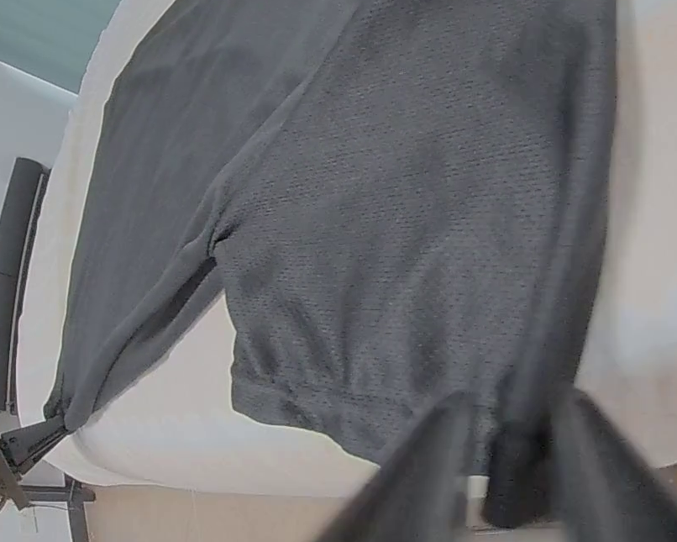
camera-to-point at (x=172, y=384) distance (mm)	241
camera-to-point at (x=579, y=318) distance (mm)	89
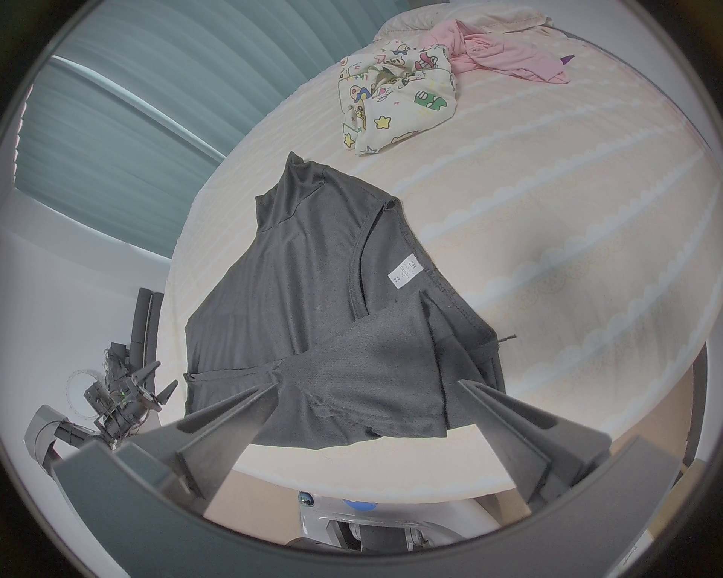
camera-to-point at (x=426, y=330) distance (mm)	147
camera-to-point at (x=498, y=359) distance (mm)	126
